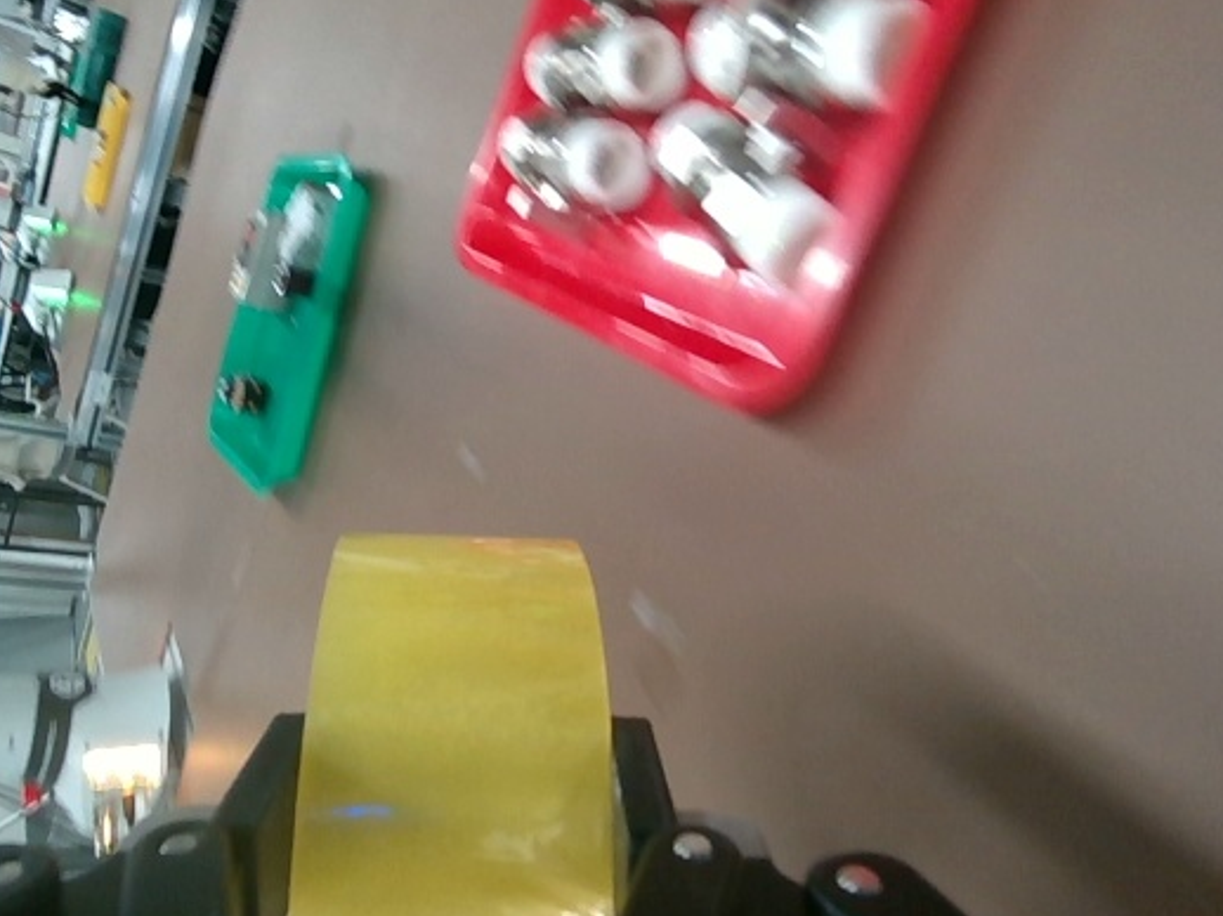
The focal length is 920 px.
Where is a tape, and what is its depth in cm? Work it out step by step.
Position in the image: (456, 843)
Opposite edges: (304, 762), (611, 773)
Span in pixels = sqrt((611 - 304)^2 + (773 - 762)^2) = 307 px
Physical span ≈ 4.6 cm
Depth = focal length * physical span / span in pixels = 920 * 4.6 / 307 = 13.8 cm
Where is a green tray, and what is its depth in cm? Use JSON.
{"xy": [282, 348], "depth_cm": 98.4}
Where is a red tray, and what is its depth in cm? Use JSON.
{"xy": [744, 341], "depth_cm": 41.8}
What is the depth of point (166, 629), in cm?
118.6
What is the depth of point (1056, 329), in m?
0.307
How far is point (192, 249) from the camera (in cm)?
144.1
